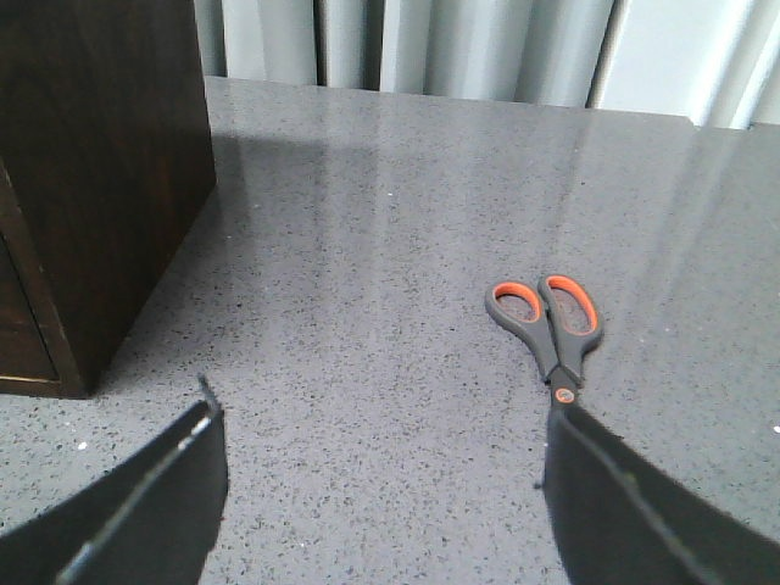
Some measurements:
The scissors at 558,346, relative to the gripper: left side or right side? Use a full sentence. With the gripper as reference, the scissors at 558,346 sit to the right.
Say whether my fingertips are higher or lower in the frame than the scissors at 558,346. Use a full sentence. In the frame, the fingertips appear lower than the scissors at 558,346.
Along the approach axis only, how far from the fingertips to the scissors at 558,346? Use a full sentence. The forward offset of the scissors at 558,346 from the gripper's fingertips along the approach axis is 250 millimeters.
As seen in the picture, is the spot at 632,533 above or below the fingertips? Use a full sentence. The spot at 632,533 appears below the fingertips in the picture.
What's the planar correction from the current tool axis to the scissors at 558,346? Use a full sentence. To line the gripper up with the scissors at 558,346 in its own frame, it should move 110 millimeters to the right and 107 millimeters down.
